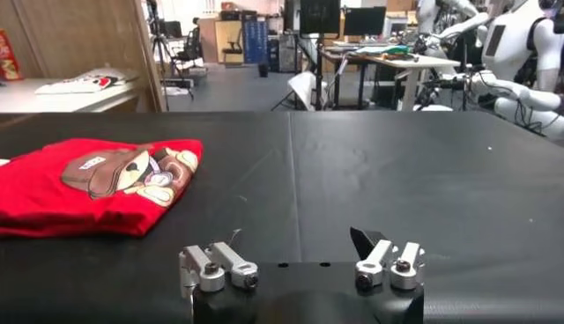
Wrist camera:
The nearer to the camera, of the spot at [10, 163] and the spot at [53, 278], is the spot at [53, 278].
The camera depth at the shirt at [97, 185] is 35.8 cm.
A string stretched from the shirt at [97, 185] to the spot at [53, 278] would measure 12.3 cm.
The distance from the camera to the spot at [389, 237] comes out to 30.9 cm.
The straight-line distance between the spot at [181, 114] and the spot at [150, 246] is 48.8 cm.
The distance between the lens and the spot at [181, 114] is 72.6 cm.
